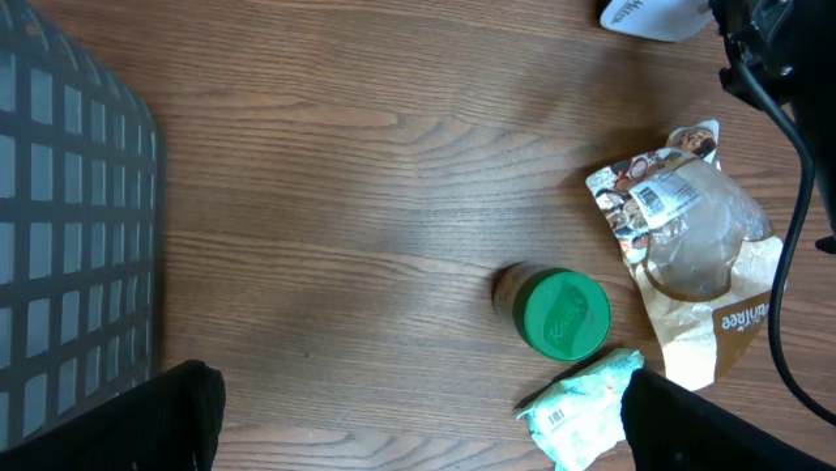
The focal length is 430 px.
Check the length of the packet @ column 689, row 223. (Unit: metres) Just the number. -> 0.186
